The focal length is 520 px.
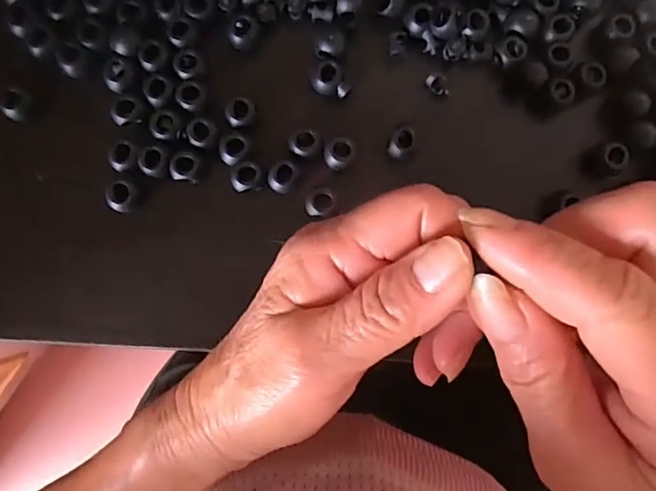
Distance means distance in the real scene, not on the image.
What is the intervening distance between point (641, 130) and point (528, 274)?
5.55 inches

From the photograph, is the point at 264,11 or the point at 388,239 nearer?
the point at 388,239

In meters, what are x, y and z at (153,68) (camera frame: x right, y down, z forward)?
(-0.078, -0.079, 0.229)

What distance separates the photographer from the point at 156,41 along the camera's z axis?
22.8 centimetres

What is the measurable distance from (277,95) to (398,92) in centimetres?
5.7

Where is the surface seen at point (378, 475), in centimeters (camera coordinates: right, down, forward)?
(2.9, 13.2, 30.3)

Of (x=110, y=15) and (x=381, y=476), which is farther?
(x=381, y=476)

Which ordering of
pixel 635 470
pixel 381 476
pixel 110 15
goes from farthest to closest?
pixel 381 476, pixel 110 15, pixel 635 470

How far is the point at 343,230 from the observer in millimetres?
168

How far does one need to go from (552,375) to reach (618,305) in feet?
0.10

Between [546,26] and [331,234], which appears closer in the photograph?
[331,234]

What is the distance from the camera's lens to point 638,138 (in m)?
0.23

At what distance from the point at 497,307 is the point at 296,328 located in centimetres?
5.9

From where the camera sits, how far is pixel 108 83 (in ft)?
0.75

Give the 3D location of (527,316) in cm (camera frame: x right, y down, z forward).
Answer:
(5.6, 2.0, 14.7)

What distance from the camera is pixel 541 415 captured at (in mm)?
150

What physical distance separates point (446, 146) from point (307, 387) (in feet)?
0.46

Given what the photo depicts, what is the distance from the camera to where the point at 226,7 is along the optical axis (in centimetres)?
23.1

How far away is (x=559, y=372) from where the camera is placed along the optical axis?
0.15 meters

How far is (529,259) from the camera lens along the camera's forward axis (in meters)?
0.14

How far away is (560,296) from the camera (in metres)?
0.14

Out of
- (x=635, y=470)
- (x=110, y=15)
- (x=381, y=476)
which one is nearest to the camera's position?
(x=635, y=470)
